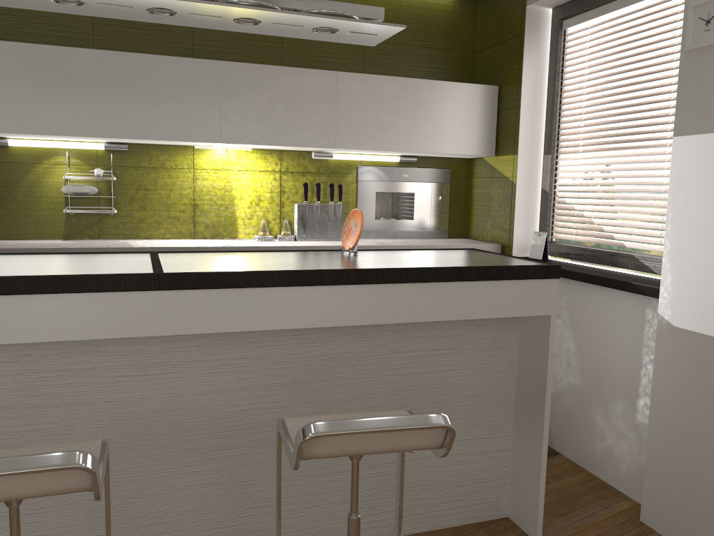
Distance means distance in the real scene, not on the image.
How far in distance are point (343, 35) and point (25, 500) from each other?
1982mm

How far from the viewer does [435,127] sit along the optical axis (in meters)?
3.74

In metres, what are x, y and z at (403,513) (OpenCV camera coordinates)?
(0.19, 1.00, 2.52)

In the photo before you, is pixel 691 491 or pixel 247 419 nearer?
pixel 247 419

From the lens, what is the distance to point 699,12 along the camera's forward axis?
2.35m

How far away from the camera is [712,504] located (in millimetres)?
2353

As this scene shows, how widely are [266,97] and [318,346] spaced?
5.47 feet

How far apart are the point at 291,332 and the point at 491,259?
89cm

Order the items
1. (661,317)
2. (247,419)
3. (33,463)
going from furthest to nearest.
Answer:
(661,317) > (247,419) > (33,463)

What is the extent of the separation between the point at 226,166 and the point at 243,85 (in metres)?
0.54

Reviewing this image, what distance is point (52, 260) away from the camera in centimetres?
216

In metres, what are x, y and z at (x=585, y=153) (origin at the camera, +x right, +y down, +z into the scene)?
(4.14, -2.07, 11.22)

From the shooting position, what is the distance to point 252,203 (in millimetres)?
3762

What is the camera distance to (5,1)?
203cm

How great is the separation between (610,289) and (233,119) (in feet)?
6.98

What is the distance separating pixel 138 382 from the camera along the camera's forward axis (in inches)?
82.9

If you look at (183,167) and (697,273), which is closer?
(697,273)

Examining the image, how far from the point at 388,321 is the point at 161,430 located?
0.88 m

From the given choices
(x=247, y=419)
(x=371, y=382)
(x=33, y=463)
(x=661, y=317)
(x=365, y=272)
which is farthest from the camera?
(x=661, y=317)

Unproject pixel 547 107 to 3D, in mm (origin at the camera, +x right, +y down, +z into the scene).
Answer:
(1132, -954, 3670)

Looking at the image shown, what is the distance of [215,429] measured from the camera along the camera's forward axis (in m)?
2.22

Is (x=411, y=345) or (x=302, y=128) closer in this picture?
(x=411, y=345)

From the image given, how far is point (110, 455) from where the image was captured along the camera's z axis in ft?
6.91
